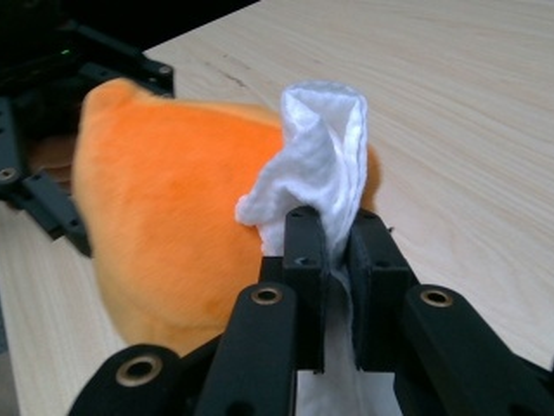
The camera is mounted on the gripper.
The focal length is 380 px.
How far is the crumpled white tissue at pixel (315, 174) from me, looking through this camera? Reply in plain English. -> 0.102 m, roughly.
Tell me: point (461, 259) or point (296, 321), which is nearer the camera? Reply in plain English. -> Should be point (296, 321).
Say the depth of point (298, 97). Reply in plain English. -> 0.120 m or so.
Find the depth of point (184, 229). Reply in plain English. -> 0.115 m, roughly.
